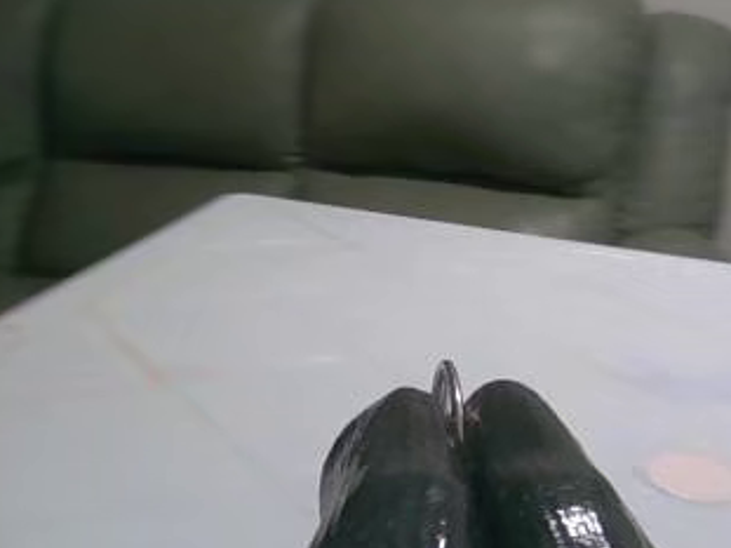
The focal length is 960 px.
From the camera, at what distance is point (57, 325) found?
0.529 metres

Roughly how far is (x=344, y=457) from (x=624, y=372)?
0.451 m

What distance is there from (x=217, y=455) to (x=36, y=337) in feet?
0.550

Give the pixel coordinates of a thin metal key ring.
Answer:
[450,379]

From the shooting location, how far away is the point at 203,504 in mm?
356

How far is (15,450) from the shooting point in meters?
0.387

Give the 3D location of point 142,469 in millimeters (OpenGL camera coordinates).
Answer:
(-91, -79, -380)

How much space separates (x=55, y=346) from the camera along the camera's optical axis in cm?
50.1

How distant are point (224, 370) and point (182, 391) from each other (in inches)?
1.30

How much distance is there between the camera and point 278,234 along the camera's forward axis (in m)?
0.840

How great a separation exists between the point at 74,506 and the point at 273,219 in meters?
0.536

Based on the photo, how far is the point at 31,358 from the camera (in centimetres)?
48.2

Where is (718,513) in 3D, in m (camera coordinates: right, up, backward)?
(0.140, -0.095, -0.374)

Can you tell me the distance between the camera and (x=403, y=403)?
0.094 metres

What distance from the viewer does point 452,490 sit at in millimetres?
72
